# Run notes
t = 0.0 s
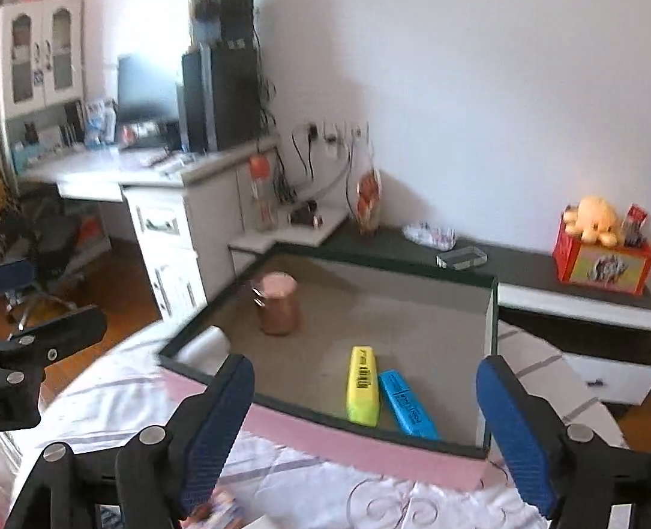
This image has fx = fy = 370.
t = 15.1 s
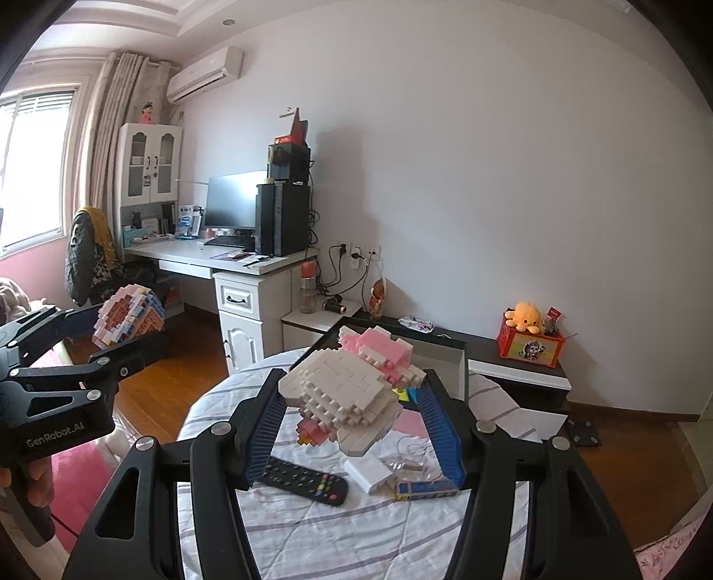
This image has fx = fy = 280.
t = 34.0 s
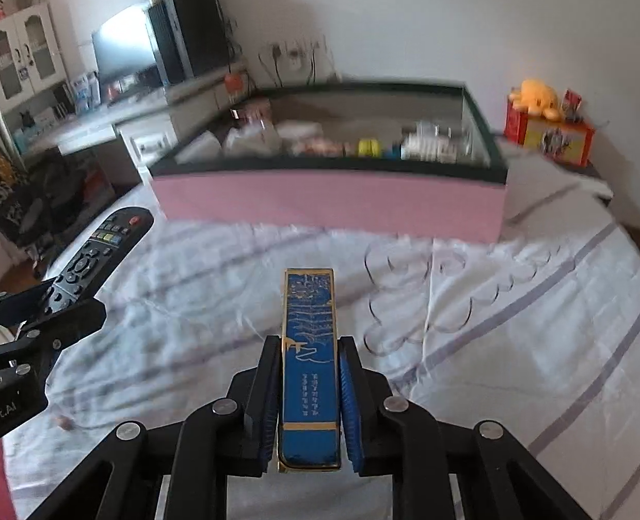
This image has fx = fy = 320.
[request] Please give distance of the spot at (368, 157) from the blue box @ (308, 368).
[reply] 133 mm
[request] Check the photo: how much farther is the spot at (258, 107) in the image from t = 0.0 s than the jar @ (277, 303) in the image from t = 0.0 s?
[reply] 908 mm
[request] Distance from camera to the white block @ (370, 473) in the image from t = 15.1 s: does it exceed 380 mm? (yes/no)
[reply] no
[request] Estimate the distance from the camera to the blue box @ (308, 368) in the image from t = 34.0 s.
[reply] 97 mm
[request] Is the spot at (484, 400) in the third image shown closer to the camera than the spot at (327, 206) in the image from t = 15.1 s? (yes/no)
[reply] yes
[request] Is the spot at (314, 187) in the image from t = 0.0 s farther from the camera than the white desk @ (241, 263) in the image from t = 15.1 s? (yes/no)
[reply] yes
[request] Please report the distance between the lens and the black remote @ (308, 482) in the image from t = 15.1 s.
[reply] 268 mm
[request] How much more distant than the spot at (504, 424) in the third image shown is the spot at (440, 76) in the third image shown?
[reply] 898 mm
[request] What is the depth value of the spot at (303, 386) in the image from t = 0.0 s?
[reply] 326 mm
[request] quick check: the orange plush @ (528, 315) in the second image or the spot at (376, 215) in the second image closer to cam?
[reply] the orange plush @ (528, 315) in the second image
